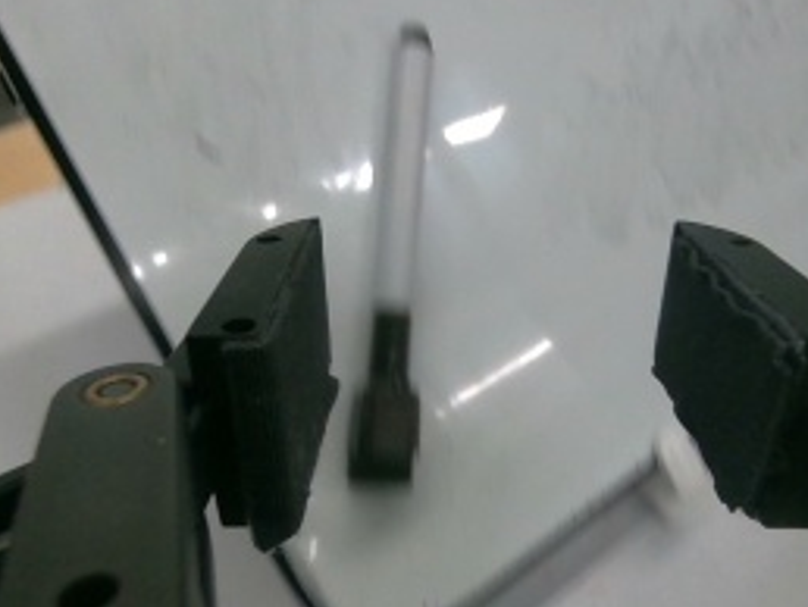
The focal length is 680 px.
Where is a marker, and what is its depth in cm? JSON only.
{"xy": [402, 245], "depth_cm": 18.3}
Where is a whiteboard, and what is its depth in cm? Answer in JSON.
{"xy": [699, 136], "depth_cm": 23.2}
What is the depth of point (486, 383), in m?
0.192
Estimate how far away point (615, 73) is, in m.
0.218
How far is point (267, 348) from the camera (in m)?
0.079
